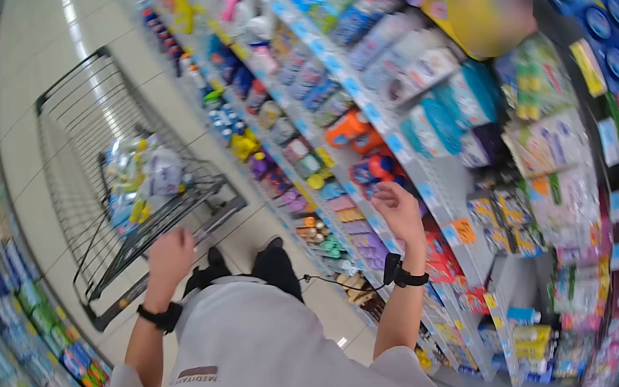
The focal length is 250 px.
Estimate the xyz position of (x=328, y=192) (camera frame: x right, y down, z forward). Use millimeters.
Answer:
(83, -6, 1120)

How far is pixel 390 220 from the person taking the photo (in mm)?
504

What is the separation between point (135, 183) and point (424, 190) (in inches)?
39.50

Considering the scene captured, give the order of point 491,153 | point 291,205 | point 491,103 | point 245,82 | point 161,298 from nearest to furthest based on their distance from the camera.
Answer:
point 161,298, point 491,103, point 491,153, point 245,82, point 291,205

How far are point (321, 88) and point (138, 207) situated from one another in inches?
31.65

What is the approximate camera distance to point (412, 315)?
17.25 inches

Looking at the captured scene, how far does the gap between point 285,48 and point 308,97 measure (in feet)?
0.600

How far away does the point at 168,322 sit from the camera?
393 mm

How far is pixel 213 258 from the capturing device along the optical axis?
1.347 meters

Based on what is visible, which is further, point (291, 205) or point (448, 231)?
point (291, 205)

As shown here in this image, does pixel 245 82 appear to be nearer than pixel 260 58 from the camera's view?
No

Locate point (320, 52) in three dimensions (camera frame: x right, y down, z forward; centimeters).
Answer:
(3.2, -35.3, 56.8)

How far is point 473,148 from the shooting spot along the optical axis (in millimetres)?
616

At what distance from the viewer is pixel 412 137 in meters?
0.555

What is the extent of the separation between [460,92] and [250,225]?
1274 mm

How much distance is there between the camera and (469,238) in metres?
0.612

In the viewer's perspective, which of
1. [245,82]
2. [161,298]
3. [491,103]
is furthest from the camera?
[245,82]

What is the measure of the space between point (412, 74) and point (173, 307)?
697 millimetres

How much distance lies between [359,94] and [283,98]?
0.344 m

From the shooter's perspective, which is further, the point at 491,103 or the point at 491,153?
the point at 491,153

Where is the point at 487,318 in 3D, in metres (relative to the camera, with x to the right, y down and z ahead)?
(0.896, 0.627, 0.920)

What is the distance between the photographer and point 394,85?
53.2 cm

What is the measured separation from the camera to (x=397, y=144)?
1.979ft
